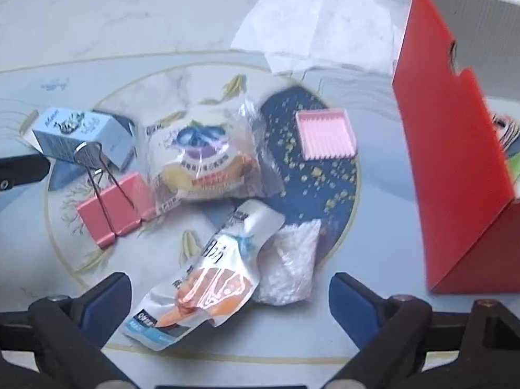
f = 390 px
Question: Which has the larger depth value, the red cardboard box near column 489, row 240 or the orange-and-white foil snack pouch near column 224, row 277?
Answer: the orange-and-white foil snack pouch

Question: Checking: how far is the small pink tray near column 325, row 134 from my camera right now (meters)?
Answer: roughly 0.302 m

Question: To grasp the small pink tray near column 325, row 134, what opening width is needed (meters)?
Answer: roughly 0.044 m

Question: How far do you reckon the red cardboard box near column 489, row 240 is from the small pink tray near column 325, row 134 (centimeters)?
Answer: roughly 16.6 cm

